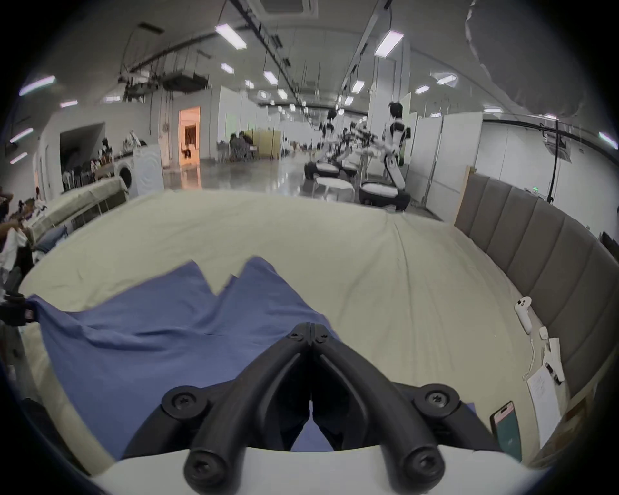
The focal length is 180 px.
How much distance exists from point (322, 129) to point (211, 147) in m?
4.962

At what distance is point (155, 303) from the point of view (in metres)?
0.248

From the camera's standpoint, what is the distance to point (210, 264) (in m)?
0.373

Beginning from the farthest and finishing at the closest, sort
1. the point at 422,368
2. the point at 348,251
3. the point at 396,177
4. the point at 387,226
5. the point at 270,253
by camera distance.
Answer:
the point at 396,177 → the point at 387,226 → the point at 348,251 → the point at 270,253 → the point at 422,368

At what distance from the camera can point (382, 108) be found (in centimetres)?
430.9

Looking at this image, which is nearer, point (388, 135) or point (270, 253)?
point (270, 253)

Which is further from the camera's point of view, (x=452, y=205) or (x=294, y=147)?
(x=294, y=147)

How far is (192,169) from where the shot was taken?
15.442ft

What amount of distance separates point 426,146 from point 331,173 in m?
2.009

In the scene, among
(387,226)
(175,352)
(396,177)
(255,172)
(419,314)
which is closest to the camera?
(175,352)

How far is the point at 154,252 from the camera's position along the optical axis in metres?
0.374

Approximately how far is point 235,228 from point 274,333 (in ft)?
1.242

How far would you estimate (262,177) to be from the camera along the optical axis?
12.522 ft

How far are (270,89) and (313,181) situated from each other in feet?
20.052

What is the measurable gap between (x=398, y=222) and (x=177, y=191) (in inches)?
47.58

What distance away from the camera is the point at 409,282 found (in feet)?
1.298

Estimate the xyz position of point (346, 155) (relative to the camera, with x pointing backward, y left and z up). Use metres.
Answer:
(-4.469, -0.982, 2.480)

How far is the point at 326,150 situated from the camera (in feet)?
11.136

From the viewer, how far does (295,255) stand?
1.461ft

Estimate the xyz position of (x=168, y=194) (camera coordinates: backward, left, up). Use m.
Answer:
(-0.829, 0.815, 0.309)

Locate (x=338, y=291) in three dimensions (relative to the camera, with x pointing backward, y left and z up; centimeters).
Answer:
(-35.1, -5.6, -8.5)

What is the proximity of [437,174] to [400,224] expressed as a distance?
8.844ft

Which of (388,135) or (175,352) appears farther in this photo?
(388,135)
